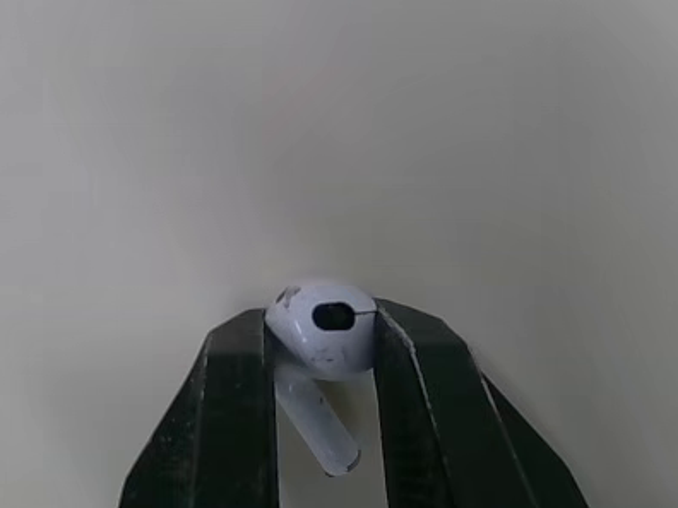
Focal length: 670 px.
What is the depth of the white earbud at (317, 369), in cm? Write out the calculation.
Actual size ≈ 2.5 cm
Endpoints: (312, 451), (323, 280)
Size in pixels = √((323 − 312)² + (451 − 280)²) = 171 px
Depth = focal length × actual size ÷ size in pixels = 670 × 2.5 ÷ 171 = 9.8 cm
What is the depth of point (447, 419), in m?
0.068
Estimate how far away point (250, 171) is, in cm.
10.1
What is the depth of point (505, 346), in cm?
9.9
